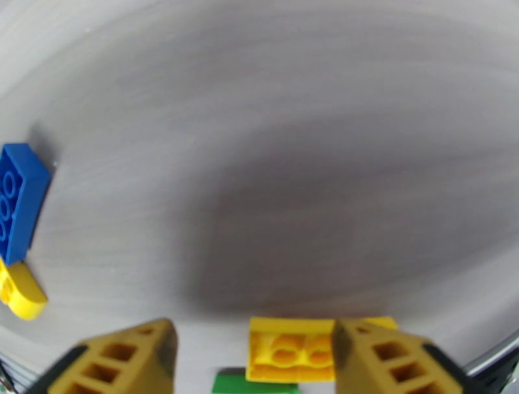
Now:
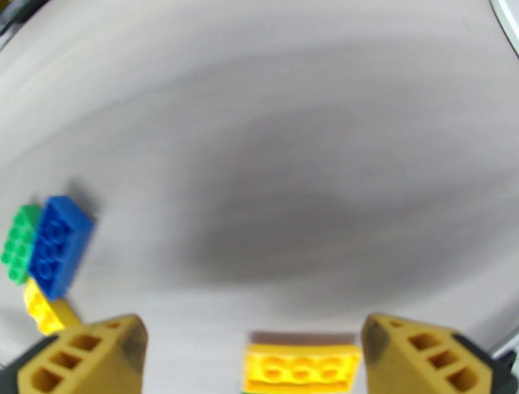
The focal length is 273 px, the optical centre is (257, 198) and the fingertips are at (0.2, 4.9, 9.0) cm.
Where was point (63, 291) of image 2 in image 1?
[22, 255]
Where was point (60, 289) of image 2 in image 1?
[16, 252]
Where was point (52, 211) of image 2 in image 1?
[6, 160]
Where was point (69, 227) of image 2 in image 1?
[20, 176]
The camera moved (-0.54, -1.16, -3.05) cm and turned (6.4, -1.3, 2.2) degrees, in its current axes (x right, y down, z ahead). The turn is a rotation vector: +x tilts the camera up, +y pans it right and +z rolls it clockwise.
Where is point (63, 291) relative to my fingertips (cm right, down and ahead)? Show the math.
Same point in image 1: (22, 255)
Lens distortion: too large to triangulate
Depth by eye ~ 13.7 cm
Right of the camera ~ -13.1 cm
Down from the camera ~ 6.3 cm
Offset = (right, down, depth) - fingertips = (-13.1, 6.3, 13.7) - (0.2, 4.9, 9.0) = (-13.3, 1.4, 4.7) cm
Would the fingertips close on that exact spot? no
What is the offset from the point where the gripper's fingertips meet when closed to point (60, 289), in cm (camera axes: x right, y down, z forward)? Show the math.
Same point in image 1: (16, 252)
Lens distortion: too large to triangulate
Depth by eye ~ 13.3 cm
Right of the camera ~ -13.0 cm
Down from the camera ~ 6.0 cm
Offset = (right, down, depth) - fingertips = (-13.0, 6.0, 13.3) - (0.2, 4.9, 9.0) = (-13.2, 1.1, 4.3) cm
Would the fingertips close on that exact spot? no
